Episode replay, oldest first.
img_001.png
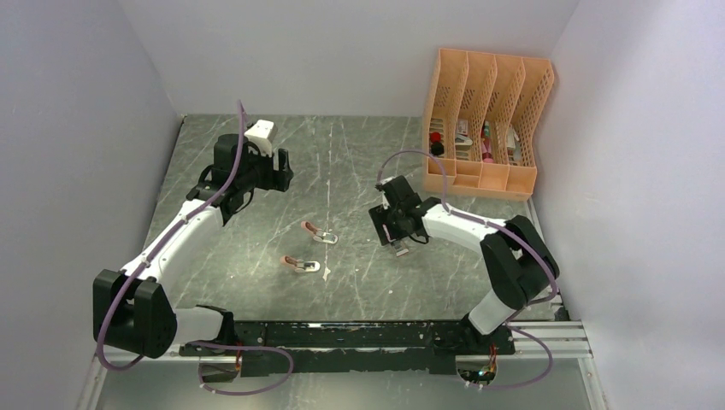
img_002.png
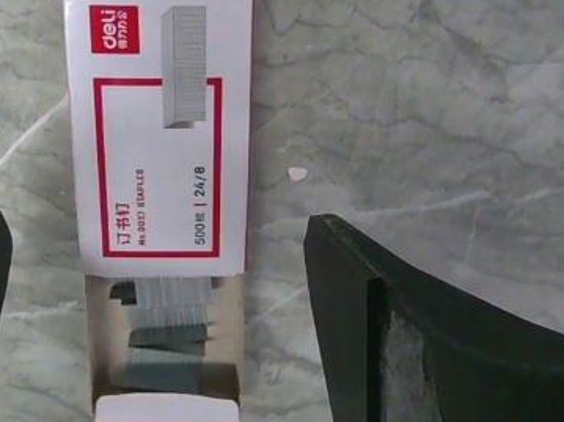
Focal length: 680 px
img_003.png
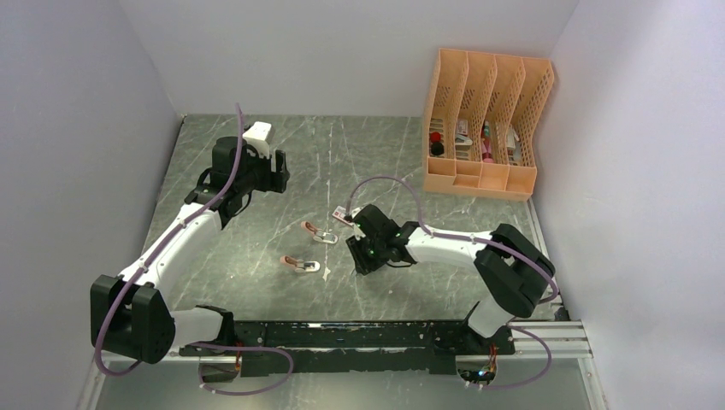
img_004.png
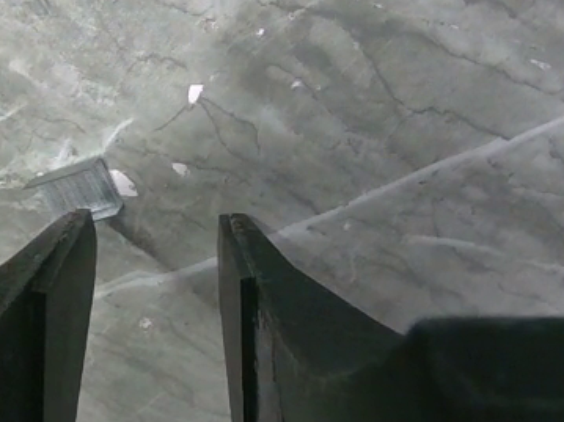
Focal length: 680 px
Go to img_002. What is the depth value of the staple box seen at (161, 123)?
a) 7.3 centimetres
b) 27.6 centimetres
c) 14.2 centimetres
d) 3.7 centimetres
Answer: c)
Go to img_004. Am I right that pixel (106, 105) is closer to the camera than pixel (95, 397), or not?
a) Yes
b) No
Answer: a)
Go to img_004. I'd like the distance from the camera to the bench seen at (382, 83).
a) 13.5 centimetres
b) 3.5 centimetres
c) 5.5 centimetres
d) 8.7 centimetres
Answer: a)
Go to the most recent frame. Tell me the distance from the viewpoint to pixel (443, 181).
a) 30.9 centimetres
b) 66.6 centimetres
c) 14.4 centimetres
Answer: c)
